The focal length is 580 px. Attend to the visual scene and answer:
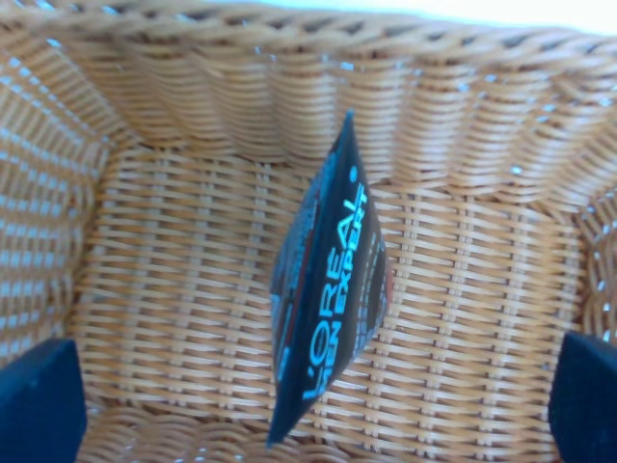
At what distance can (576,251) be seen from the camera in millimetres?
251

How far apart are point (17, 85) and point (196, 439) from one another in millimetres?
159

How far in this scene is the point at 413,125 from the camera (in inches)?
8.68

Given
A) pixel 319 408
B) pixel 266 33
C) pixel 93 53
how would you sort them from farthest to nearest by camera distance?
pixel 319 408
pixel 93 53
pixel 266 33

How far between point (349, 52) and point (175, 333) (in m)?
0.147

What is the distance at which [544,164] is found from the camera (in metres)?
0.231

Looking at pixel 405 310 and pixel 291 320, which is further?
pixel 405 310

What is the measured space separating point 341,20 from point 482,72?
0.049m

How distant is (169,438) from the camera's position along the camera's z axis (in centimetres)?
24.7

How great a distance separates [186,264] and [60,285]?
0.182 ft

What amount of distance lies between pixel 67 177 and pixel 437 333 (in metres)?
0.176

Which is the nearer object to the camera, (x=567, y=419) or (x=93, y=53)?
(x=567, y=419)

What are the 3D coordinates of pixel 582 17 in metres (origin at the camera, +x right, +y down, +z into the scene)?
(0.125, -0.099, 0.267)

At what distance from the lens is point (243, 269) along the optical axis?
26.5cm

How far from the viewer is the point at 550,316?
0.816 ft

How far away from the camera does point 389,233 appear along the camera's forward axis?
0.259m

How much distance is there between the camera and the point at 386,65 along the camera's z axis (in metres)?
0.192

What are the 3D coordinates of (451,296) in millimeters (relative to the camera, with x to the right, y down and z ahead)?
(63, 27, 254)

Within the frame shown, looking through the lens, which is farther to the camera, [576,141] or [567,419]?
[576,141]

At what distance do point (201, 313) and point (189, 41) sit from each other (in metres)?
0.121

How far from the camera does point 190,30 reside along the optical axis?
194 millimetres

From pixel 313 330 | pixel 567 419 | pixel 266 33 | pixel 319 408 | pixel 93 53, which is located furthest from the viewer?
pixel 319 408

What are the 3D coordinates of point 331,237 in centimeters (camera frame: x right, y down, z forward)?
(0.6, 0.1, 13.8)
